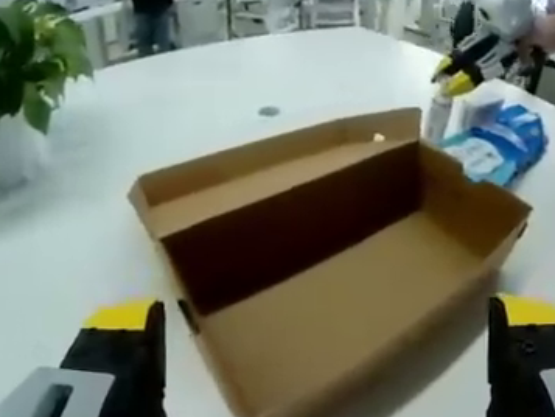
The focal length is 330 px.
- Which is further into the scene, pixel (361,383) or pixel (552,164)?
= pixel (552,164)
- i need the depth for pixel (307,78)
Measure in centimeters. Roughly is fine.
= 72
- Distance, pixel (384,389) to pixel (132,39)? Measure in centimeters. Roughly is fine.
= 296
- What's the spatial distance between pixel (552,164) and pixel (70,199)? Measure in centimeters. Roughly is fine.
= 79
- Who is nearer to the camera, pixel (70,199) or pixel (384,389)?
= pixel (384,389)
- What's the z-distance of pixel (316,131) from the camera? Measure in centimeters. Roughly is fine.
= 45
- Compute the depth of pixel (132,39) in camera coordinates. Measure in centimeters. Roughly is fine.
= 236
